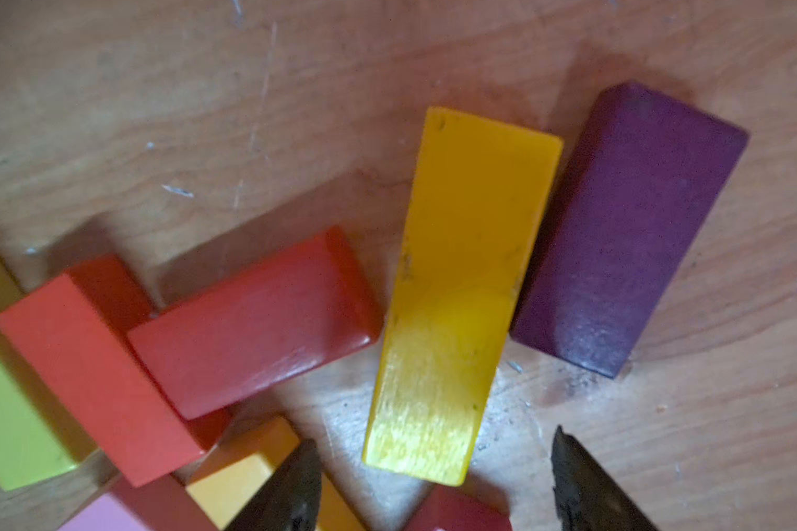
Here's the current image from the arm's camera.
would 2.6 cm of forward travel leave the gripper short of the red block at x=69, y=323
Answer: no
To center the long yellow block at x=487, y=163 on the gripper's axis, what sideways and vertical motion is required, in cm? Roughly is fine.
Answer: 1 cm to the right; 7 cm up
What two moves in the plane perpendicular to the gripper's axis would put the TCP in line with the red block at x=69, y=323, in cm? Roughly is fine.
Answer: 10 cm to the left; 3 cm up
